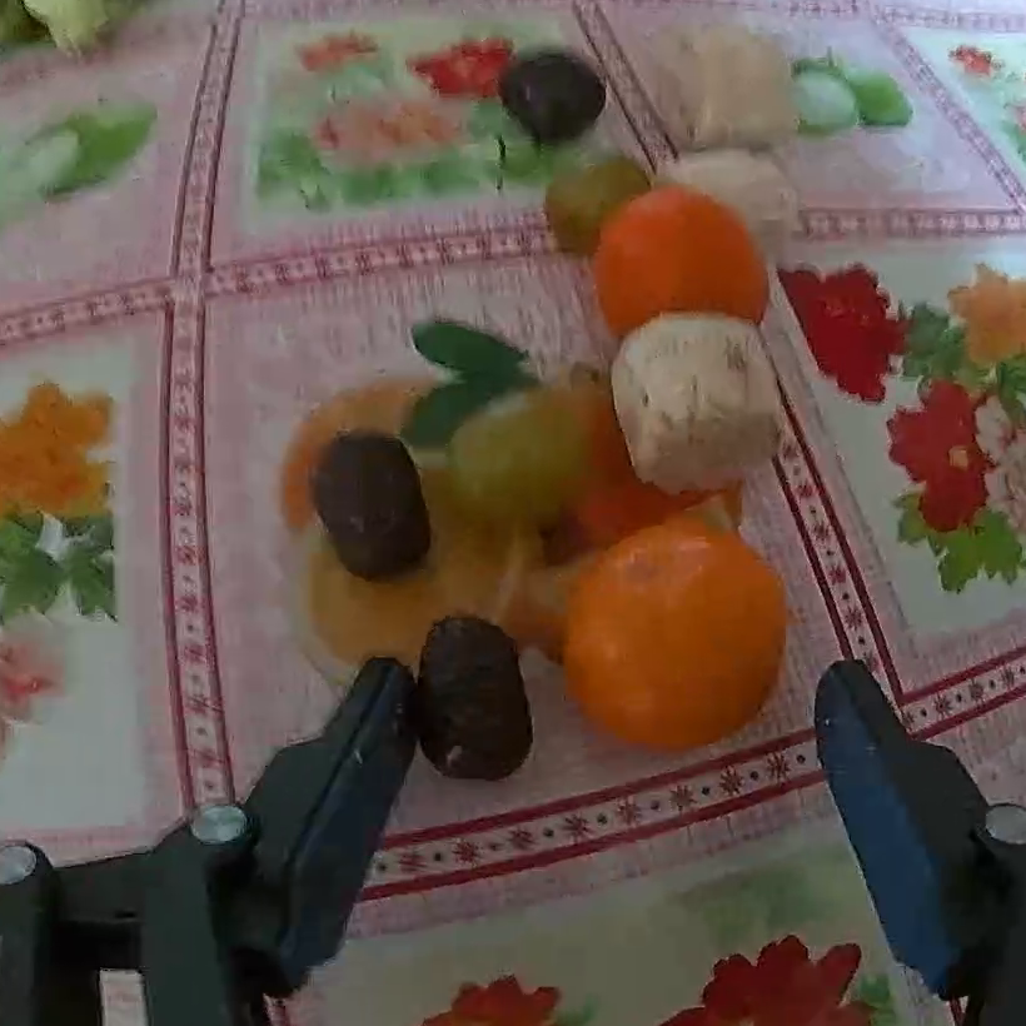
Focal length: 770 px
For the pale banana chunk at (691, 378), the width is 2.8 centimeters.
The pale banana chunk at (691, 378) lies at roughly 12.8 centimeters from the camera.
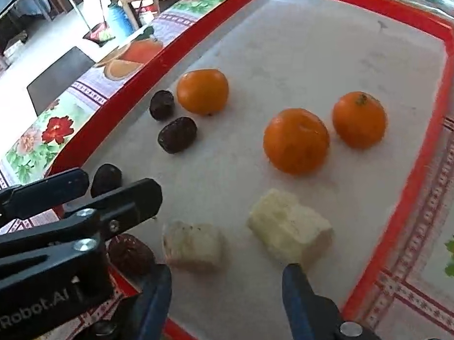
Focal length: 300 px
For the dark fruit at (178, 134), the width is 2.7 centimeters.
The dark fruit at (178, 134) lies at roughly 18.8 centimeters from the camera.
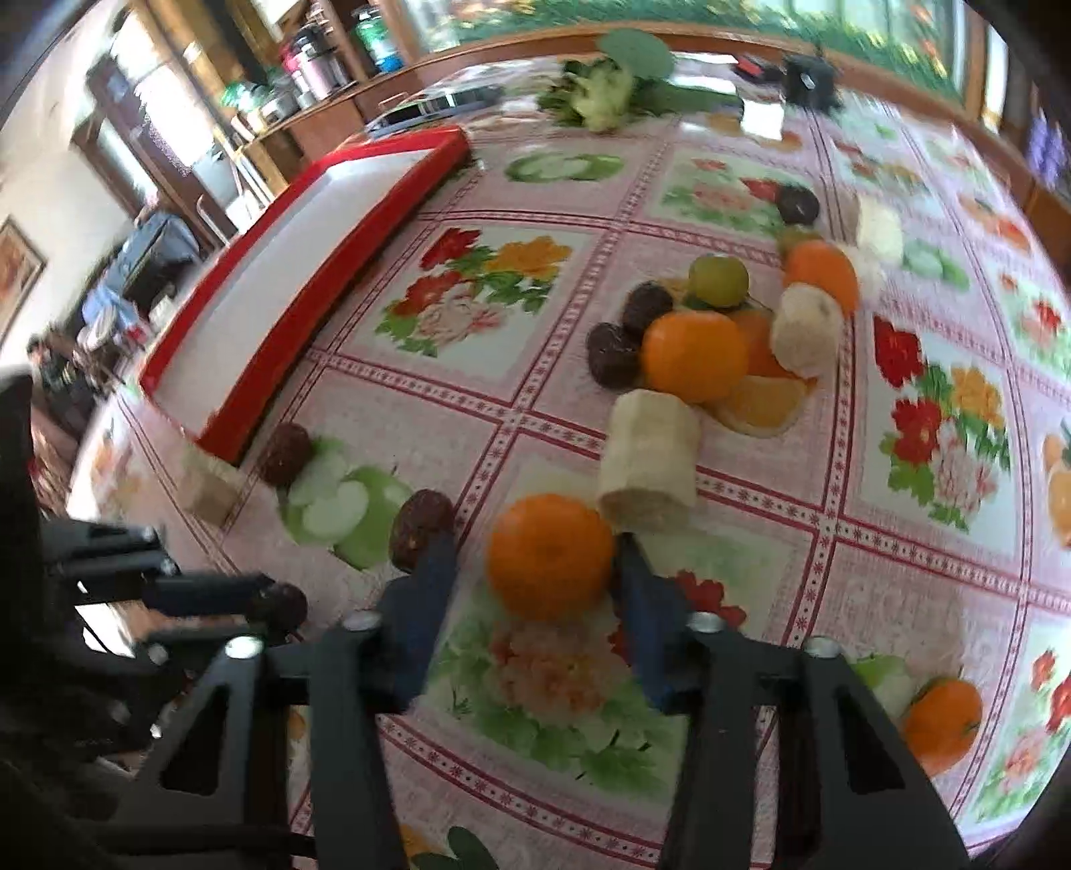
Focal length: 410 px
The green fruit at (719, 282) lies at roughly 15.0 centimeters from the camera.
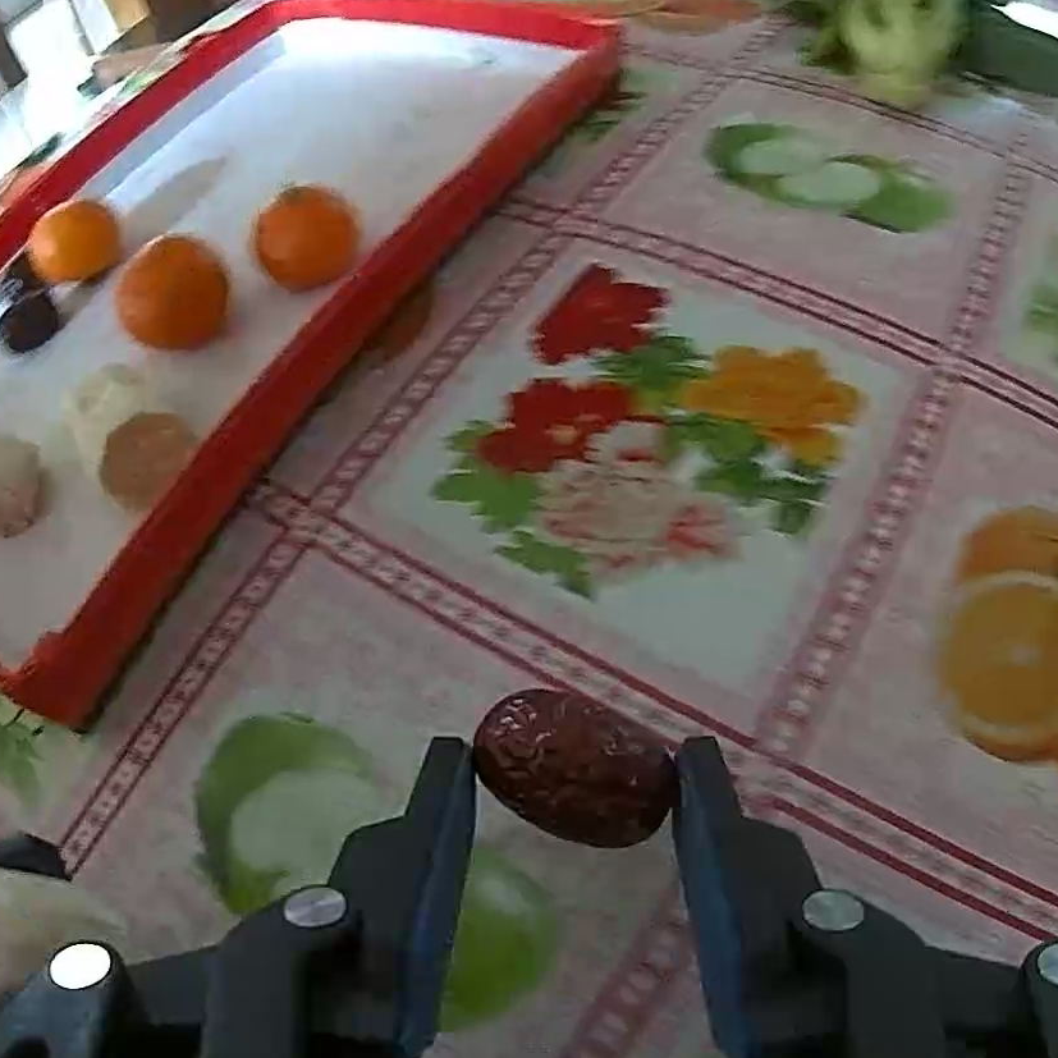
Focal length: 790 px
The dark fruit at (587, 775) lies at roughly 11.2 centimeters from the camera.
